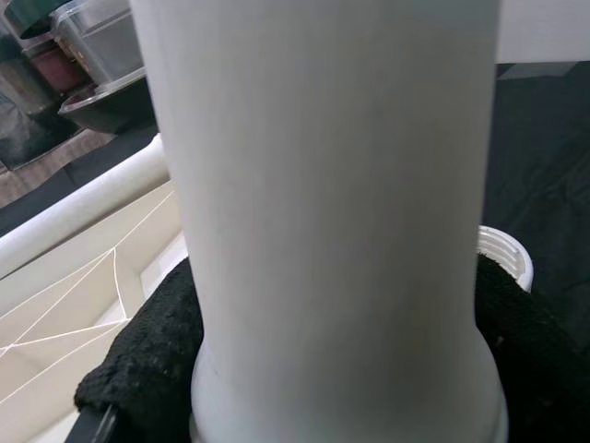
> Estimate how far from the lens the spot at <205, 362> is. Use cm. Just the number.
6.2
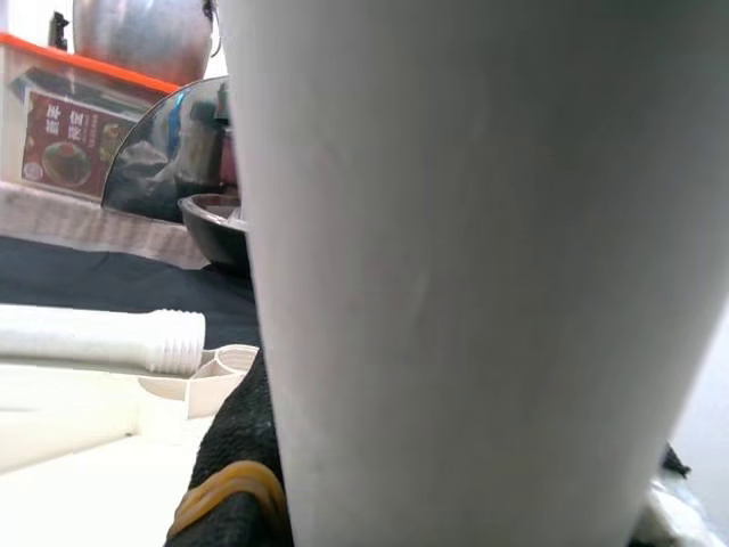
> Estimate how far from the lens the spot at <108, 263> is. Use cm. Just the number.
55.3
